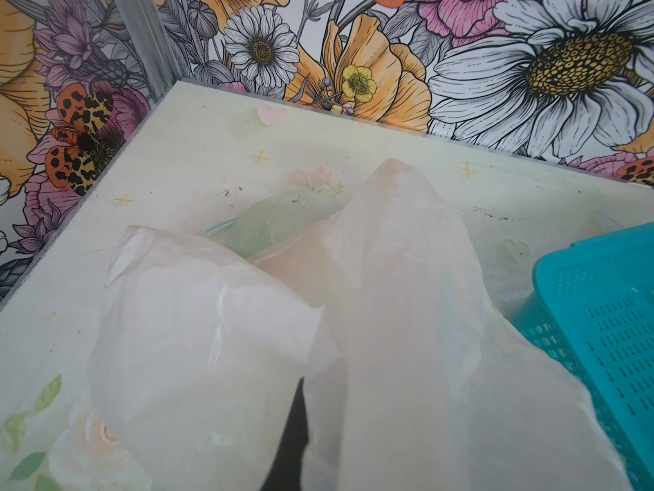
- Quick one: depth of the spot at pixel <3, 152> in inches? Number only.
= 12
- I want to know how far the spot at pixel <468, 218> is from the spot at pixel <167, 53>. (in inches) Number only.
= 22
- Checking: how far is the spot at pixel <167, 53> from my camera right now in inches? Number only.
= 19
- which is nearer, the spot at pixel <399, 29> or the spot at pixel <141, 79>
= spot at pixel <399, 29>
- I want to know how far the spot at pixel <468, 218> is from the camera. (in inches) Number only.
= 16
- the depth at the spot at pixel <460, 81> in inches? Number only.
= 17
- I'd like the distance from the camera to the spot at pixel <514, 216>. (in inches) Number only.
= 16
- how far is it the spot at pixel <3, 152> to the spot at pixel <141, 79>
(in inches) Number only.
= 10
